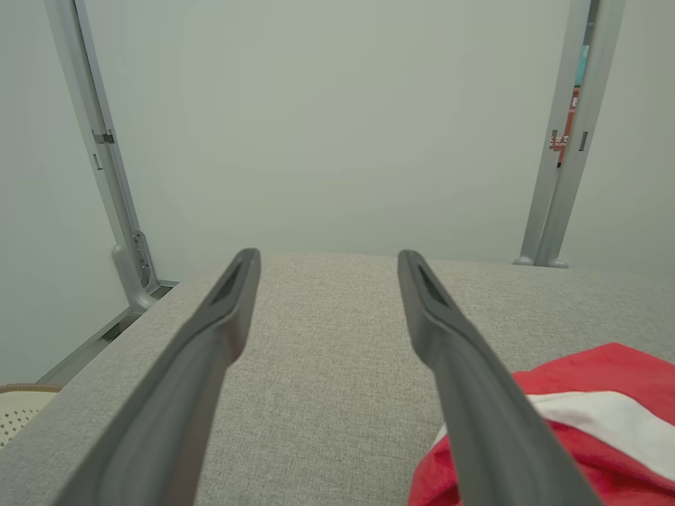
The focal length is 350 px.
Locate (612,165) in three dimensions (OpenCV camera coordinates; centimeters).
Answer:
(50.8, -16.2, 64.5)

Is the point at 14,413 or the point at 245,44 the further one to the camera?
the point at 245,44

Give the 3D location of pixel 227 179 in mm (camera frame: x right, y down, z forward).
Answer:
(-263, -176, 805)

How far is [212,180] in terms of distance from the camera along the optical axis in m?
0.814

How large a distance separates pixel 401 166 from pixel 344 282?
38.8cm

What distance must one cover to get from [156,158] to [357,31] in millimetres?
550

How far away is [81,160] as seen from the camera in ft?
2.261

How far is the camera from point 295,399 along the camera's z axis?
27.1cm

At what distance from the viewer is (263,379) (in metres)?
0.290

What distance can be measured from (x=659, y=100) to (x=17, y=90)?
111.6 centimetres

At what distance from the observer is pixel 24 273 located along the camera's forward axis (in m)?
0.599

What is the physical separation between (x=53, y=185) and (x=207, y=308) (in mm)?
782

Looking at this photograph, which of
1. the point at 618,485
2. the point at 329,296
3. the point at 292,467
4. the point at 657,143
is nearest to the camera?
the point at 618,485

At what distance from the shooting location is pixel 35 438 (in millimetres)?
254

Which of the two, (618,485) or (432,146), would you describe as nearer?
(618,485)

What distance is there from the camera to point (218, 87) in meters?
0.711

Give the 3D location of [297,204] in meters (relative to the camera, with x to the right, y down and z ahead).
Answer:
(-0.093, -0.115, 0.800)

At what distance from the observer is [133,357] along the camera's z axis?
32.7 centimetres

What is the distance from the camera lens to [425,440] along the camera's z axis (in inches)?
9.40

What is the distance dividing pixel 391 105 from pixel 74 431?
67.2 centimetres

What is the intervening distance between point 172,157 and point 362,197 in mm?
469

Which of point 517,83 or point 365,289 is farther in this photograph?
point 517,83

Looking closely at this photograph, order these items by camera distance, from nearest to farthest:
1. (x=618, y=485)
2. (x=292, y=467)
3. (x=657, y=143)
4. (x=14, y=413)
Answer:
(x=618, y=485)
(x=292, y=467)
(x=14, y=413)
(x=657, y=143)
